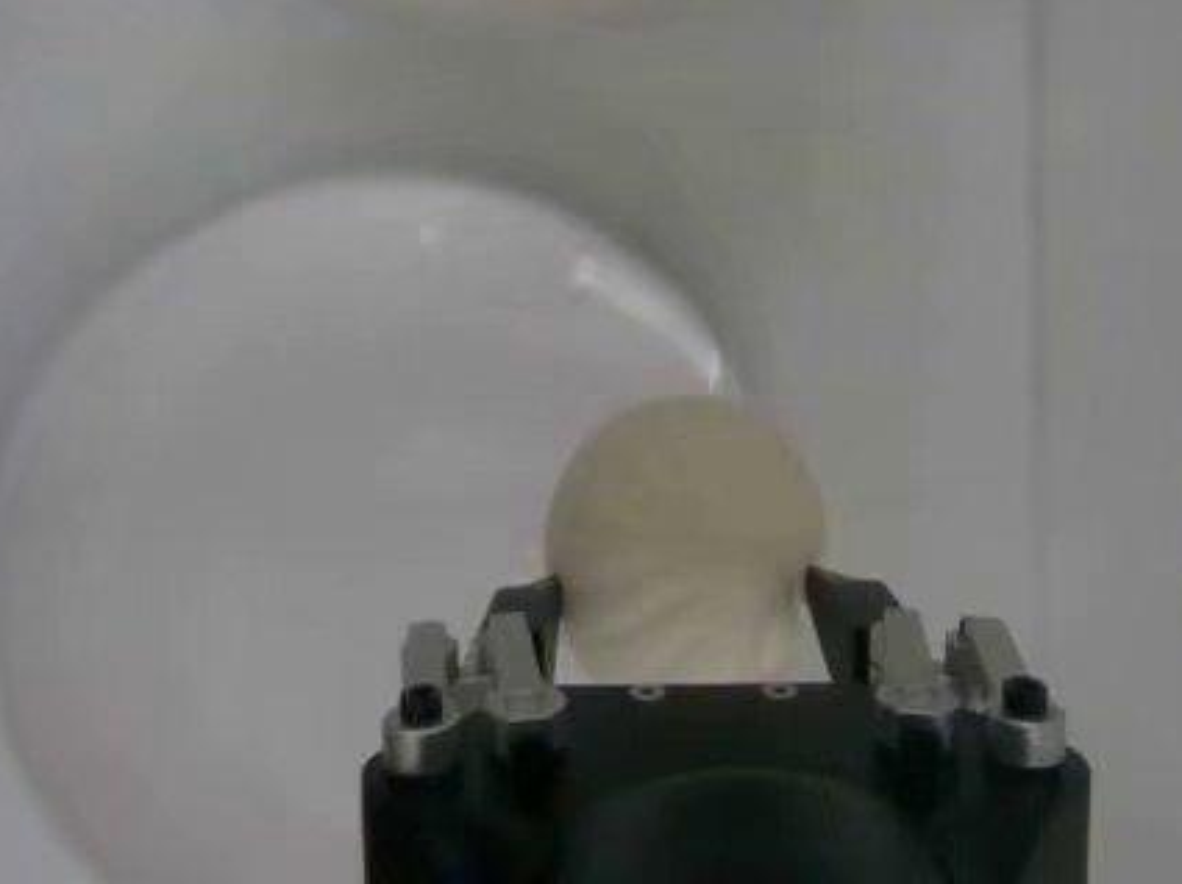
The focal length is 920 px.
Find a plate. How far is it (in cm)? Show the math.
Pixel: (282, 501)
Opposite edges: (62, 815), (519, 199)
Span in pixels = √((519 - 62)² + (815 - 199)²) = 767 px
Real span ≈ 28.7 cm
Depth = focal length × real span / span in pixels = 920 × 28.7 / 767 = 34.4 cm
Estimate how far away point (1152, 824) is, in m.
0.454
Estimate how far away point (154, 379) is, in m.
0.345
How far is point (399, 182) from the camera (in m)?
0.366
